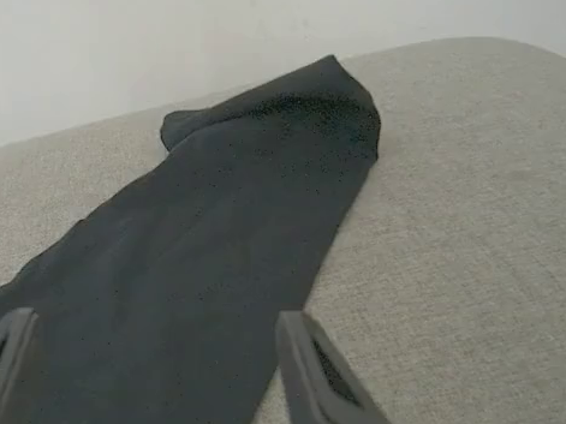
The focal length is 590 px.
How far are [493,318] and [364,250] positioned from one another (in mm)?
58

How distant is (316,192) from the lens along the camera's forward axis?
0.971 ft

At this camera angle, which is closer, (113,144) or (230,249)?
(230,249)

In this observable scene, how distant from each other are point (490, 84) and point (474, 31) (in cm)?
28.3

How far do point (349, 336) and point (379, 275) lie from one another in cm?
3.7

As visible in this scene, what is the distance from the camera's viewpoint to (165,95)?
61.0cm

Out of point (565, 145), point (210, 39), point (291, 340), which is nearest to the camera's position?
point (291, 340)

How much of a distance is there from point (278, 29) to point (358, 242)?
390 mm

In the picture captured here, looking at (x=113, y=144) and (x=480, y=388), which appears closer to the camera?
(x=480, y=388)

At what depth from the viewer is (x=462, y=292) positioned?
245mm

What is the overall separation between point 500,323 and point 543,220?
71 millimetres

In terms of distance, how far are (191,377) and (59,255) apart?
10.2cm

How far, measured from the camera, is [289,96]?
309 mm

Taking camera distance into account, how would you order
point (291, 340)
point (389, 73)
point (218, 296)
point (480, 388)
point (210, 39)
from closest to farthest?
point (291, 340)
point (480, 388)
point (218, 296)
point (389, 73)
point (210, 39)

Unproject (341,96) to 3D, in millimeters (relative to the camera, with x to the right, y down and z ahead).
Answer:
(27, -56, 305)

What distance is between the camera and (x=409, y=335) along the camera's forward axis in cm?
22.7

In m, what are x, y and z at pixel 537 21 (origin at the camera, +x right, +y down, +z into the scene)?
(0.256, -0.195, 0.682)

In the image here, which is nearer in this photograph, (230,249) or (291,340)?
(291,340)

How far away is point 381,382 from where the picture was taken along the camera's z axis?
0.690ft

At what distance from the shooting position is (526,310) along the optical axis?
23.6 cm

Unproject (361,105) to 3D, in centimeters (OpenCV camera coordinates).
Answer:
(3.6, -5.2, 31.0)

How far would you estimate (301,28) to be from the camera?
0.614 metres

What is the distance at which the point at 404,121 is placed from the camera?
0.372m
